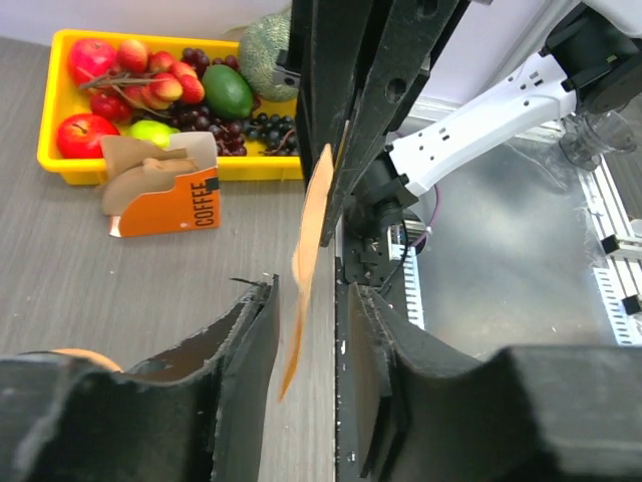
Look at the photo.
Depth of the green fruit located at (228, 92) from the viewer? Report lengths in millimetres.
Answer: 555
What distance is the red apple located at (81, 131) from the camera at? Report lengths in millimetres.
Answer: 493
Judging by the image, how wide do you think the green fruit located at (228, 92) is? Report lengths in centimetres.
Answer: 6.3
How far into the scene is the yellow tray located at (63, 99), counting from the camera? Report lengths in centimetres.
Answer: 54.4
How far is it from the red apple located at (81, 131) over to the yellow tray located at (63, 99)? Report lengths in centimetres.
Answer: 9.7
